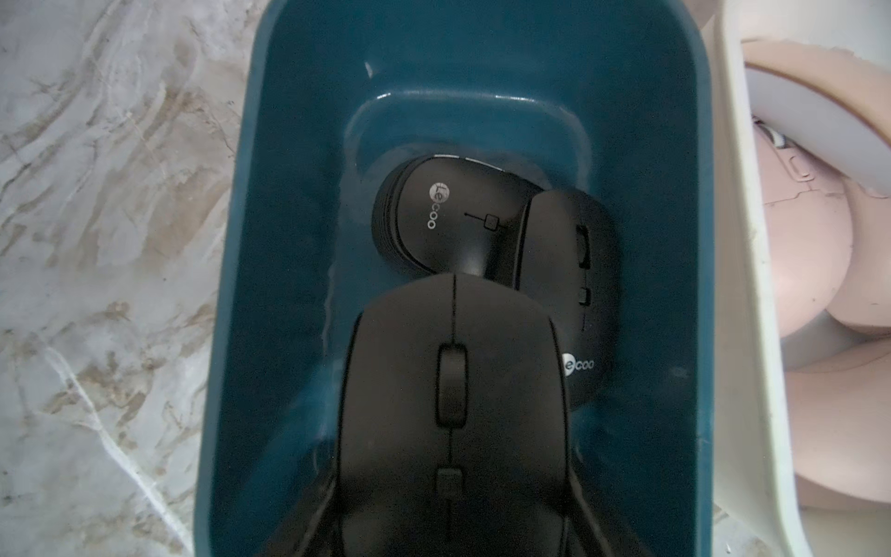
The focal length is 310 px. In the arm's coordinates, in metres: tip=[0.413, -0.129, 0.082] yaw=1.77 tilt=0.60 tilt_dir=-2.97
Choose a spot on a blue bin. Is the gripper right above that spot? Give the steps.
Blue bin: at (564, 91)
Where the gripper would land: (437, 413)
Gap right in the image ≈ 0.064 m
Gap up in the image ≈ 0.150 m
Image right, in the arm's axes = (cos(yaw), sin(yaw)) = (cos(1.77), sin(1.77)) = (-0.198, 0.980)
Image up, in the arm's axes = (-sin(yaw), cos(yaw)) = (-0.980, -0.198)
Move = gap right × image right + gap up × image up = 0.064 × (-0.198, 0.980) + 0.150 × (-0.980, -0.198) = (-0.160, 0.033) m
Goal = tip + move = (0.413, -0.129) + (-0.160, 0.033) = (0.253, -0.096) m
Distance to move = √((-0.160)² + 0.033²) = 0.163 m
Lined up (within 0.02 m)? 0.163 ≥ 0.02, so no
